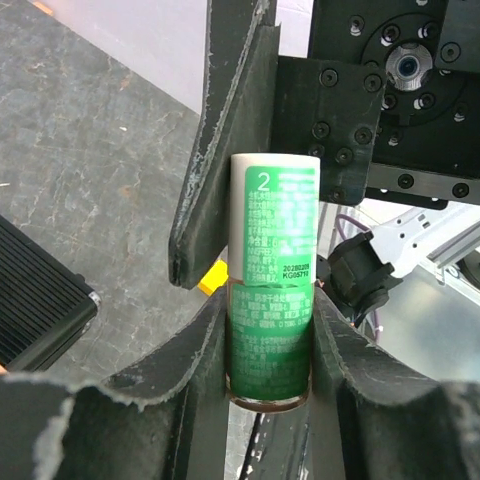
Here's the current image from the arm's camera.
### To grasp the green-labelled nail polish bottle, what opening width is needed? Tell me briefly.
I'd estimate 2.1 cm.

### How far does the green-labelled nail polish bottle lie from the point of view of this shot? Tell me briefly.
About 10.3 cm.

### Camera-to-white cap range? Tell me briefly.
It's 9.6 cm away.

